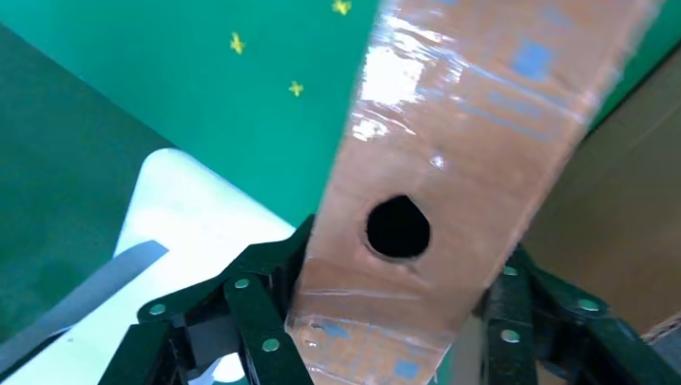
**Depth to the spot at (48, 44), please. Give it in metres.**
approx. 0.419 m

**Is the distance from the camera to the spot at (190, 61) smaller than the distance from the camera to the spot at (301, 1)?**
nope

**What's the depth of the spot at (291, 170) in this frame? Give it in metres.**
approx. 0.394 m

